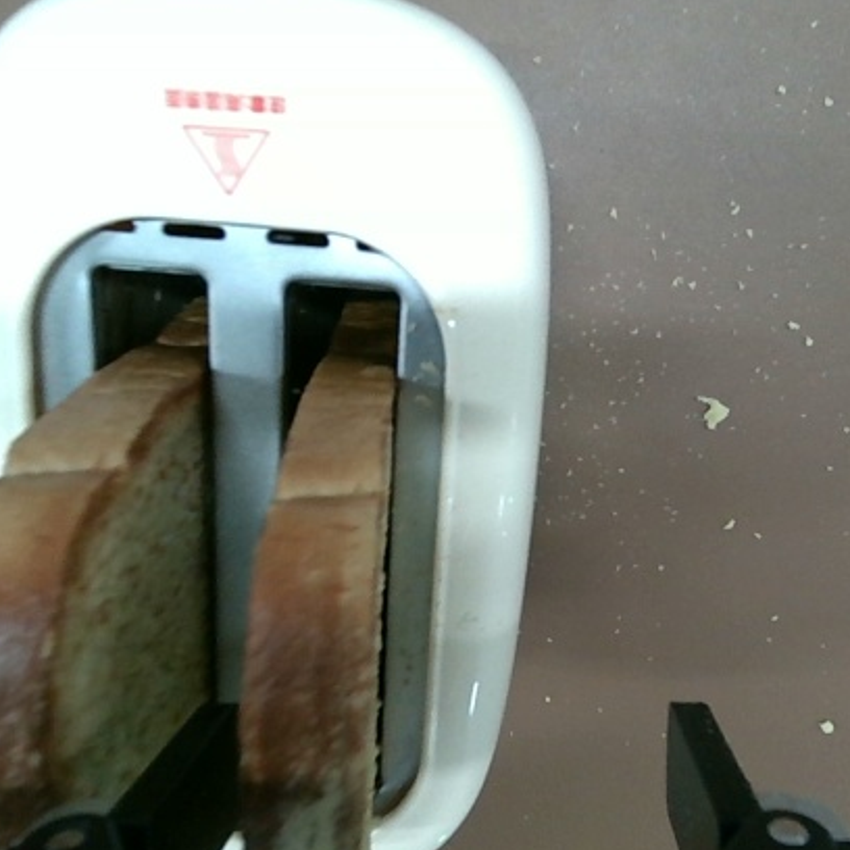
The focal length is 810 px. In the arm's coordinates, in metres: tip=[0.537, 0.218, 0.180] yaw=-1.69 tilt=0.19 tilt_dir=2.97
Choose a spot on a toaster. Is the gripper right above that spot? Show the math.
Toaster: at (459, 163)
Going straight down, the gripper lands at: (464, 652)
Error right in the image ≈ 0.003 m
Error up in the image ≈ 0.110 m
Image right, in the arm's axes = (cos(yaw), sin(yaw)) = (cos(-1.69), sin(-1.69)) = (-0.119, -0.993)
Image up, in the arm's axes = (-sin(yaw), cos(yaw)) = (0.993, -0.119)
Move = error right × image right + error up × image up = 0.003 × (-0.119, -0.993) + 0.110 × (0.993, -0.119) = (0.109, -0.016) m
Target = tip + move = (0.537, 0.218) + (0.109, -0.016) = (0.646, 0.202) m
Distance to move = √(0.109² + (-0.016)²) = 0.110 m
Lined up (within 0.02 m)? 0.110 ≥ 0.02, so no
